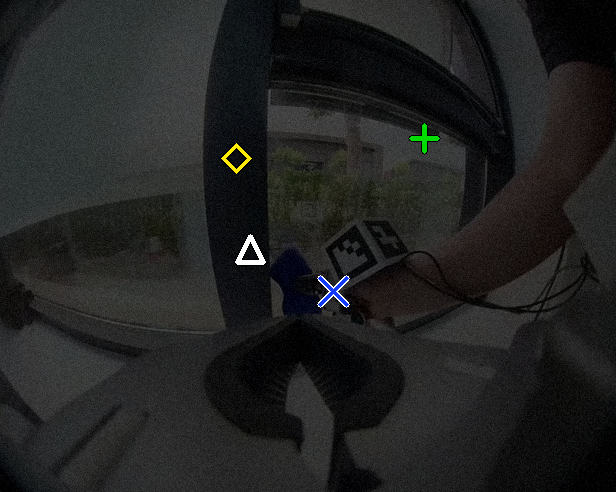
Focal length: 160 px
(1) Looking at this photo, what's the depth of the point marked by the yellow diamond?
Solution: 6.9 inches.
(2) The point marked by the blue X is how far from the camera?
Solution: 7.7 inches.
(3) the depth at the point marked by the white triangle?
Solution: 8.8 inches.
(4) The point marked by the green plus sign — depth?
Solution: 16.1 inches.
